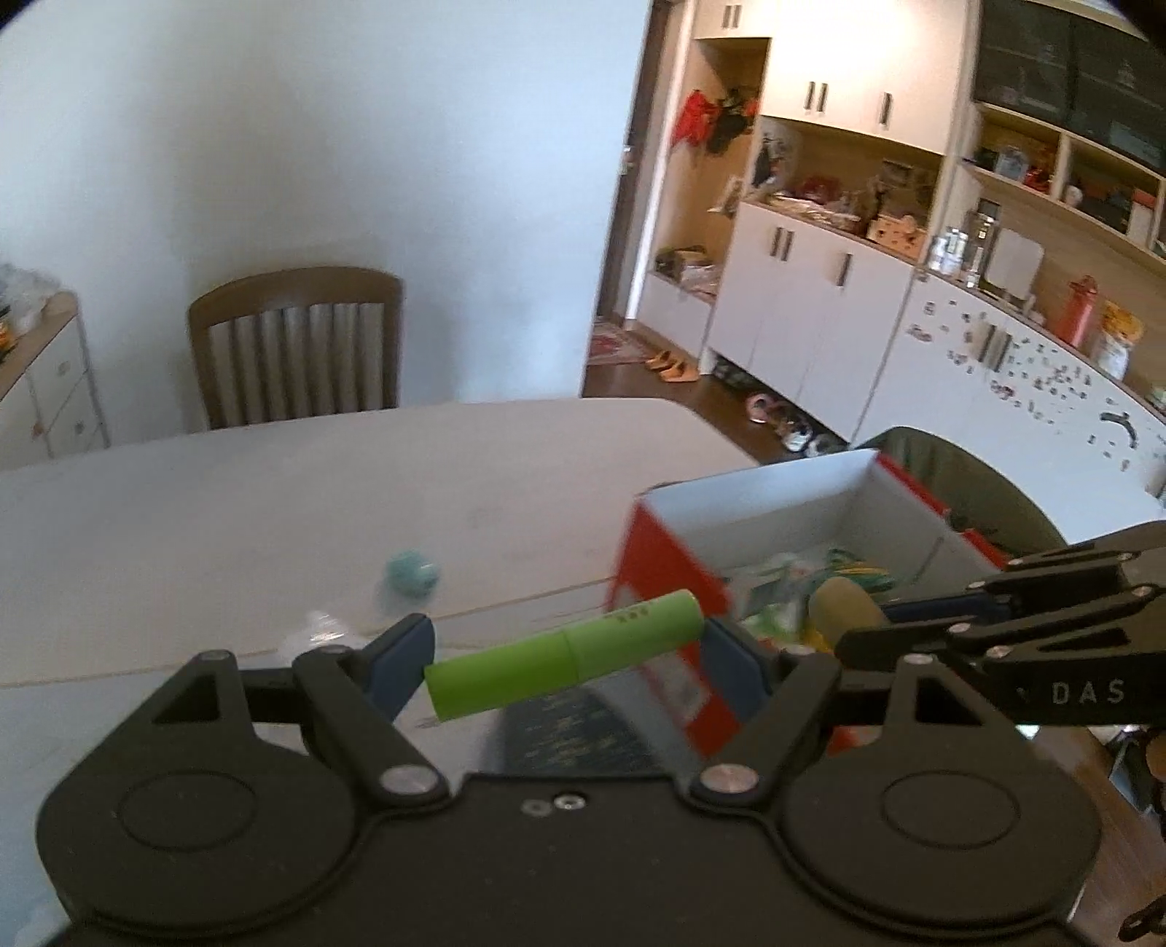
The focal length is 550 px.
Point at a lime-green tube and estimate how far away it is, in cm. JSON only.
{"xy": [568, 655], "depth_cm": 14.2}
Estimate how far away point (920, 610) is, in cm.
16.9
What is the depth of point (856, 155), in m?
1.911
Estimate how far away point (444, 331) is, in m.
1.242
